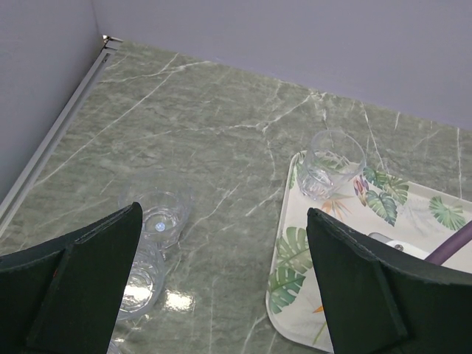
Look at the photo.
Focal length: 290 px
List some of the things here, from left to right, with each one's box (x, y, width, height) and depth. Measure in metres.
clear drinking glass: [117, 240, 48, 81]; 0.372 m
clear drinking glass: [119, 169, 74, 80]; 0.433 m
white leaf-patterned tray: [266, 152, 206, 201]; 0.498 m
clear drinking glass: [297, 130, 69, 70]; 0.508 m

